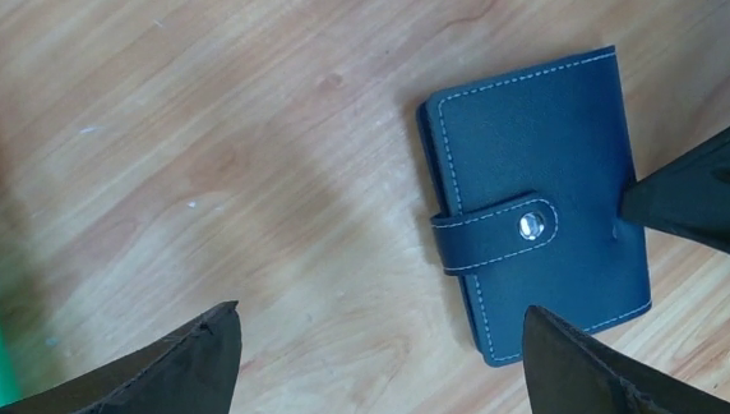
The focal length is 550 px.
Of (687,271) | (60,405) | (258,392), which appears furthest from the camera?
(687,271)

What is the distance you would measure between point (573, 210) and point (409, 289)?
6.8cm

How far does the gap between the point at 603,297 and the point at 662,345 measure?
2.19 inches

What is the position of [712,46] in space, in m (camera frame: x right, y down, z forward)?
(0.140, -0.064, 0.220)

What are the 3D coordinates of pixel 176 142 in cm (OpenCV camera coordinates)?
(-6.4, -2.2, 19.2)

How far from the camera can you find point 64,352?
195 millimetres

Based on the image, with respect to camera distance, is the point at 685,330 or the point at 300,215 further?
the point at 685,330

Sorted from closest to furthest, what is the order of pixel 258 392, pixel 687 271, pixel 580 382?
pixel 580 382
pixel 258 392
pixel 687 271

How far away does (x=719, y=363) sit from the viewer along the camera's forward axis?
0.797ft

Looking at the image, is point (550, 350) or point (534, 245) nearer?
point (550, 350)

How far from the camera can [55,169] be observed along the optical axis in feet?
0.61

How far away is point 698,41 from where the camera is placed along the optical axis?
0.22 m

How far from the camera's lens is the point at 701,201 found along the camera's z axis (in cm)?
18.2

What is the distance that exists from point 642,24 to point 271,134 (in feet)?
0.49

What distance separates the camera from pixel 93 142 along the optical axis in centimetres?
18.8

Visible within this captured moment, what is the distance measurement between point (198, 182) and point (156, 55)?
43 mm

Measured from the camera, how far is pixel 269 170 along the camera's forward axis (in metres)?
0.20

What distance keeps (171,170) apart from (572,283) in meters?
0.15

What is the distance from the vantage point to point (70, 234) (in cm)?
19.0

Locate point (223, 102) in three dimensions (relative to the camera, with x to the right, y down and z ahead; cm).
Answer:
(-4.8, -3.5, 19.3)

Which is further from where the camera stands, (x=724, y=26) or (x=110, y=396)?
(x=724, y=26)

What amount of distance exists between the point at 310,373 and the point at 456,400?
2.45 inches

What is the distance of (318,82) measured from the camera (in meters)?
0.20
